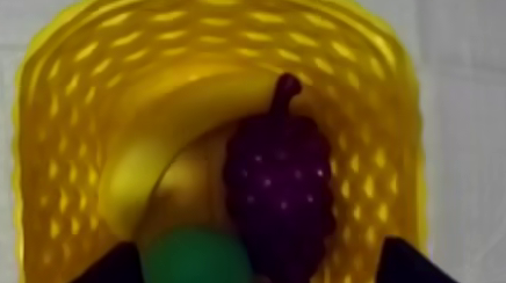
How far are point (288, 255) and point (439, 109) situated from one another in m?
0.156

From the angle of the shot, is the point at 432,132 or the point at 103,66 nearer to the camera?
the point at 103,66

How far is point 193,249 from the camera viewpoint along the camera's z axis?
0.712 feet

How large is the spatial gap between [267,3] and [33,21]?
172 millimetres

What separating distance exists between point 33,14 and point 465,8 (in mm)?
316

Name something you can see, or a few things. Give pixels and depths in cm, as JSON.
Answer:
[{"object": "banana", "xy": [137, 169], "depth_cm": 24.0}]

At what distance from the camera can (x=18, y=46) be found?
268 millimetres

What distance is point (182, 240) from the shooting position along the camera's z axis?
8.68 inches

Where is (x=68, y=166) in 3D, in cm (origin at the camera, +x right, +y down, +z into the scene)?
(-8.6, 1.1, 19.8)

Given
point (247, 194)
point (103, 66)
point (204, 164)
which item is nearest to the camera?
point (103, 66)

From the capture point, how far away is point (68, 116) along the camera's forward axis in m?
0.197

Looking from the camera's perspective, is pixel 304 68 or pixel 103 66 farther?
pixel 304 68

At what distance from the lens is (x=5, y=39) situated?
26.7 centimetres

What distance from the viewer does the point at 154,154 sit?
243 millimetres

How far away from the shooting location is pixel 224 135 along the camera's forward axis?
0.858 ft

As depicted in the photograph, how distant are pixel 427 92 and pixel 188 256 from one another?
0.654ft

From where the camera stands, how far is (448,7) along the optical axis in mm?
312

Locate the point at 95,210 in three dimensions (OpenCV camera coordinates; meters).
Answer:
(-0.081, 0.035, 0.221)
